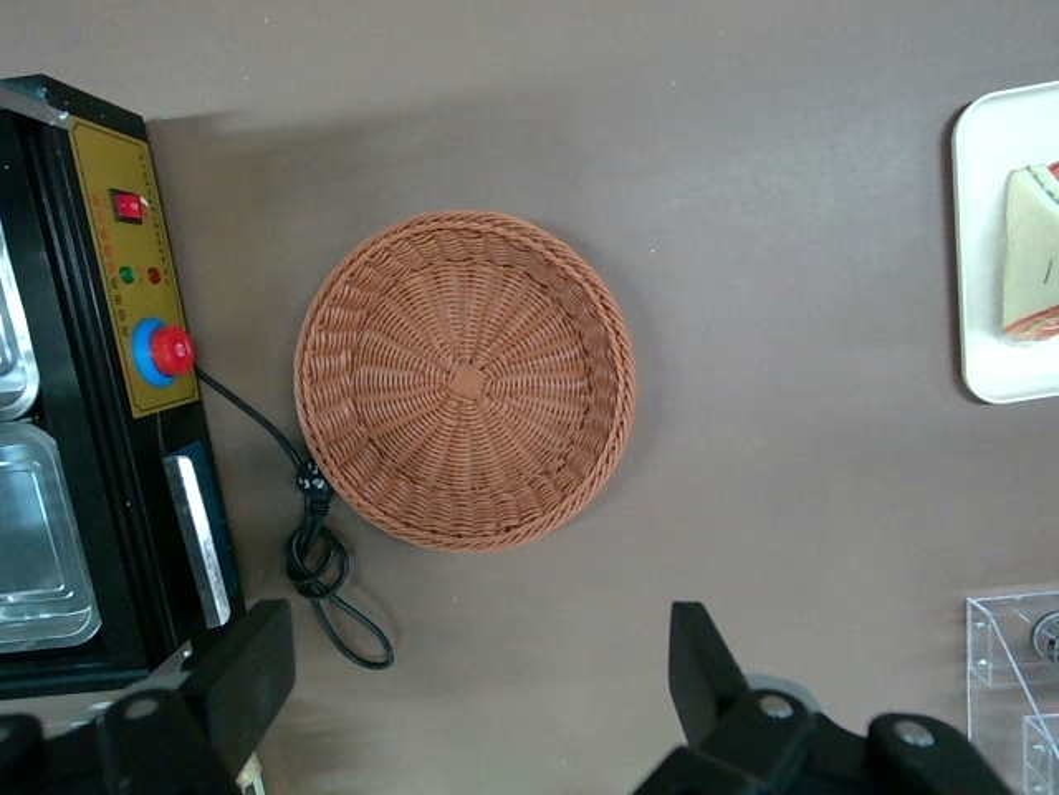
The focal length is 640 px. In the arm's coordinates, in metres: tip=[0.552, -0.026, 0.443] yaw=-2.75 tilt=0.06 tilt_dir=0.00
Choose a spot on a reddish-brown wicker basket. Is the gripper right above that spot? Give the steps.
Reddish-brown wicker basket: pixel (467, 380)
Spot straight below the gripper: (543, 397)
Gap right in the picture ~ -0.068 m
Gap up in the picture ~ 0.015 m
Picture right, in the arm's axes = (cos(yaw), sin(yaw)) = (cos(-2.75), sin(-2.75)) = (-0.924, -0.382)
Picture up, in the arm's axes = (-sin(yaw), cos(yaw)) = (0.382, -0.924)
Move = gap right * picture right + gap up * picture up = -0.068 * (-0.924, -0.382) + 0.015 * (0.382, -0.924) = (0.069, 0.012) m
New position = tip + move = (0.552, -0.026) + (0.069, 0.012) = (0.621, -0.014) m
Distance to move = sqrt(0.069**2 + 0.012**2) = 0.070 m
Lined up (within 0.02 m)? 0.070 >= 0.02, so no
